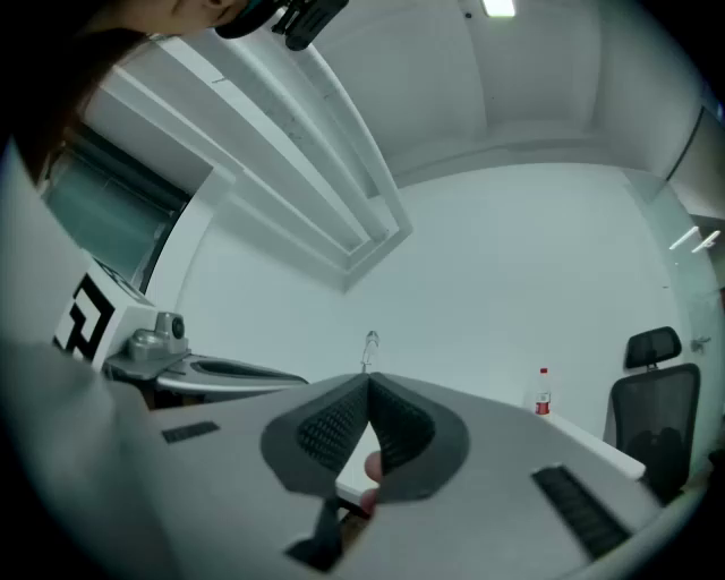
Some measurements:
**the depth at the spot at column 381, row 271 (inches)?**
Somewhere near 46.0 in.

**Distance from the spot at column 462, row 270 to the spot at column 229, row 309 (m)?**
~1.167 m

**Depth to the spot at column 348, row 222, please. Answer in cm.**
It's 119.5 cm away.

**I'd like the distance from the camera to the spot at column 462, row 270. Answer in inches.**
I'd estimate 35.3 in.

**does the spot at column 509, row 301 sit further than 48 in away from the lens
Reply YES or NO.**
NO

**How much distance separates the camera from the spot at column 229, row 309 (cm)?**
Its depth is about 58.6 cm.

